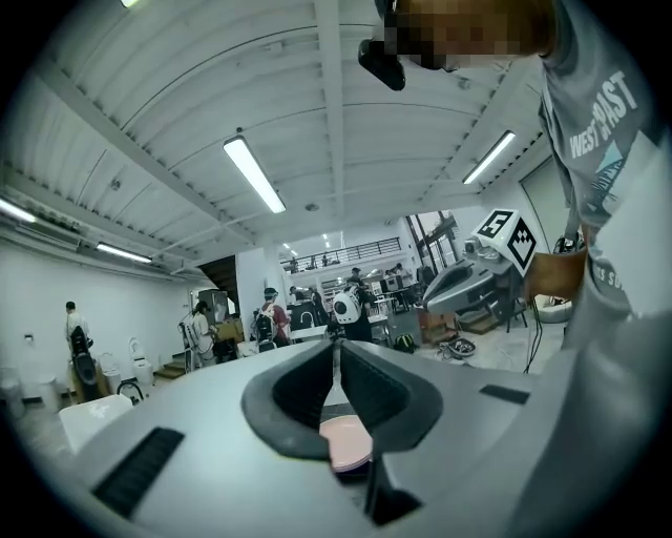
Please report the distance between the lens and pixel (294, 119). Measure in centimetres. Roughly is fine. 111cm or so.
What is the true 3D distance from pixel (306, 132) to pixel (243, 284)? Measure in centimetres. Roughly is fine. They're about 300cm apart.
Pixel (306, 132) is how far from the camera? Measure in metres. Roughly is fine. Close to 1.29m.
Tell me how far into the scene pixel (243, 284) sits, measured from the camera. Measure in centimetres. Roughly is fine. The depth is 309cm.
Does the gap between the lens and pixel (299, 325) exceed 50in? Yes.
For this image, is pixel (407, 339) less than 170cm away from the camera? No.
